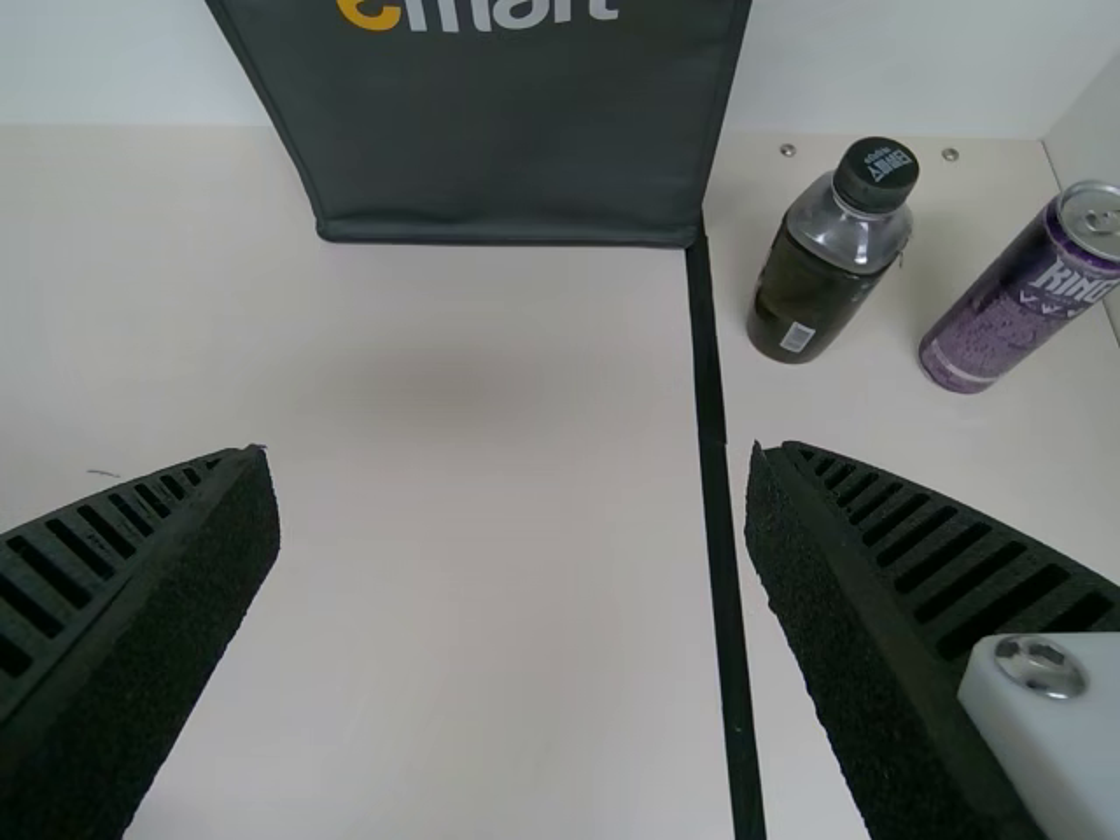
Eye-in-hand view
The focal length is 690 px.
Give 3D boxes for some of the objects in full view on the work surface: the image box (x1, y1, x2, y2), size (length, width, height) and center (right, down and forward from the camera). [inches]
1. dark plastic bottle: [747, 138, 919, 364], [2.5, 2.0, 6.6], [6.5, -3.6, 17.0] in

